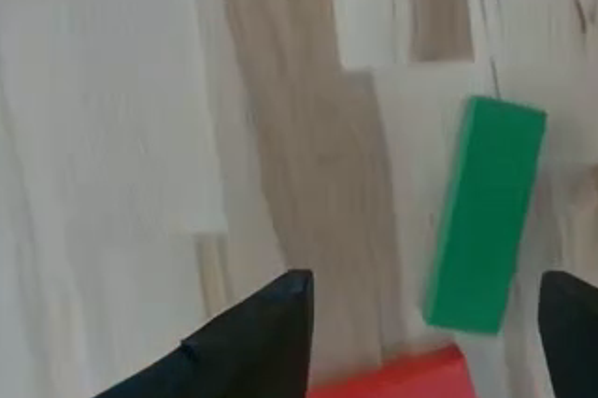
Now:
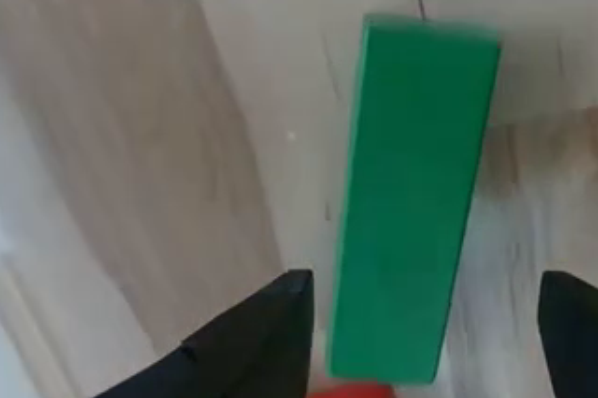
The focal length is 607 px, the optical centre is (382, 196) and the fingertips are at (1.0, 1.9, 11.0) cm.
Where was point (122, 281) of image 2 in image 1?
[287, 254]
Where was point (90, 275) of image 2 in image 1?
[268, 247]
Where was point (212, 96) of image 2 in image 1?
[372, 142]
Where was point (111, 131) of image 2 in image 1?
[306, 156]
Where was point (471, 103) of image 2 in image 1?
[529, 151]
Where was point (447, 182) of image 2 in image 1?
[511, 202]
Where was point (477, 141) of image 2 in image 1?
[531, 176]
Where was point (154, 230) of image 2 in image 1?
[318, 221]
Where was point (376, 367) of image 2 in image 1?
[461, 318]
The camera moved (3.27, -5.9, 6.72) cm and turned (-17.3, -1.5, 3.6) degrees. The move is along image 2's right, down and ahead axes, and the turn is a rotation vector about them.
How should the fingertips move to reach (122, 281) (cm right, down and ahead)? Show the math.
In image 1: (287, 254)
Lens distortion: small
Corrected for the turn = (287, 254) rotated by (17.3, 1.5, -3.6) degrees = (300, 74)
Shift in y = 74 − 281 = -207 px
Pixels from centre = 74 − 196 = -122 px
Depth = (focal length × move down − pixels from centre × move ahead) ÷ shift = (607 × (-5.9) − (-122) × 6.72) ÷ (-207) = (-3581.3 − (-819.84)) ÷ (-207) = -2761.46 ÷ (-207) = 13.3 cm
Right of the camera = (x − centre x) × depth ÷ focal length = (122 − 382) × 13.3 ÷ 607 = -5.7 cm
Down from the camera = (y − centre y) × depth ÷ focal length = (281 − 196) × 13.3 ÷ 607 = 1.9 cm
From the fingertips = (right, down, depth) − fingertips = (-5.7, 1.9, 13.3) − (1.0, 1.9, 11.0) = (-6.7, 0.0, 2.3) cm
Would closing now pinch that exact spot? no
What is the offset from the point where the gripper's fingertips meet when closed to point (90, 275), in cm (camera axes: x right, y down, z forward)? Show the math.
In image 1: (268, 247)
Lens distortion: small
Corrected for the turn = (268, 247) rotated by (17.3, 1.5, -3.6) degrees = (280, 69)
Shift in y = 69 − 275 = -206 px
Pixels from centre = 69 − 196 = -127 px
Depth = (focal length × move down − pixels from centre × move ahead) ÷ shift = (607 × (-5.9) − (-127) × 6.72) ÷ (-206) = (-3581.3 − (-853.44)) ÷ (-206) = -2727.86 ÷ (-206) = 13.2 cm
Right of the camera = (x − centre x) × depth ÷ focal length = (90 − 382) × 13.2 ÷ 607 = -6.3 cm
Down from the camera = (y − centre y) × depth ÷ focal length = (275 − 196) × 13.2 ÷ 607 = 1.7 cm
From the fingertips = (right, down, depth) − fingertips = (-6.3, 1.7, 13.2) − (1.0, 1.9, 11.0) = (-7.3, -0.2, 2.2) cm
Would closing now pinch that exact spot? no
